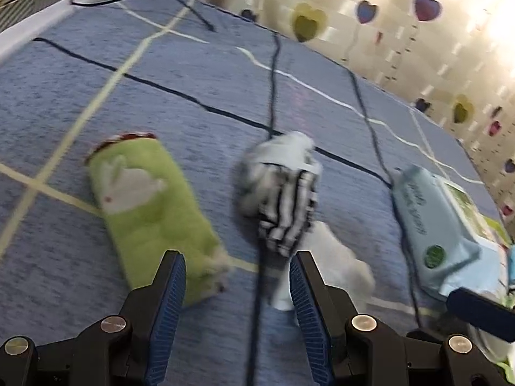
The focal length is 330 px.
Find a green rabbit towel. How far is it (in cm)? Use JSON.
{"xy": [148, 205], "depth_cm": 18.7}
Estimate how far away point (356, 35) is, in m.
0.563
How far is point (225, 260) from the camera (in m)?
0.183
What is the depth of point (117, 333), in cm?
7.3
